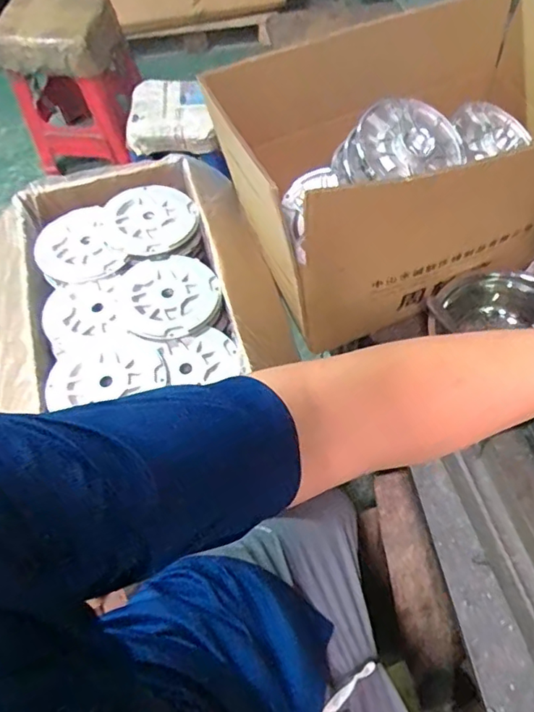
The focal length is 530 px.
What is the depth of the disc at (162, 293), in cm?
72.9
